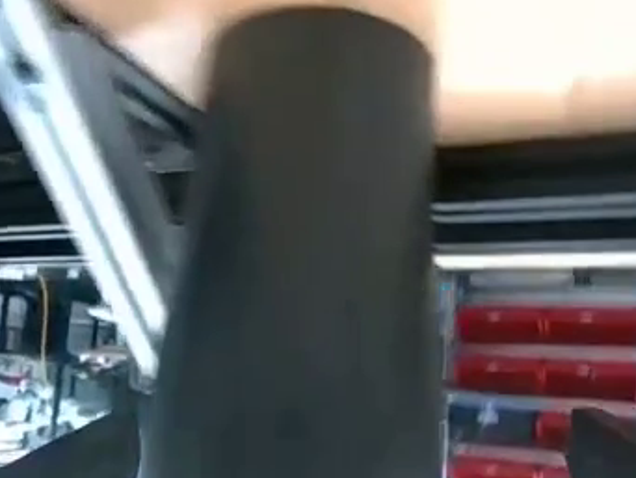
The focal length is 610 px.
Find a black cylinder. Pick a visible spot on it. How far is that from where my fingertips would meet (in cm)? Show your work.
Where the fingertips would meet: pixel (358, 434), depth ≈ 10.9 cm
Black cylinder: pixel (289, 328), depth ≈ 12.4 cm
Forward = object depth - fingertip depth = 12.4 - 10.9 = 1.5 cm
Right of the fingertips ≈ -1.3 cm
Down from the fingertips ≈ -1.9 cm
Distance = √(forward² + right² + down²) = √(1.5² + (-1.3)² + (-1.9)²) = 2.7 cm
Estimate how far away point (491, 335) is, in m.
4.322
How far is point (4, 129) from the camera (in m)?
0.266
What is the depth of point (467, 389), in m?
4.323
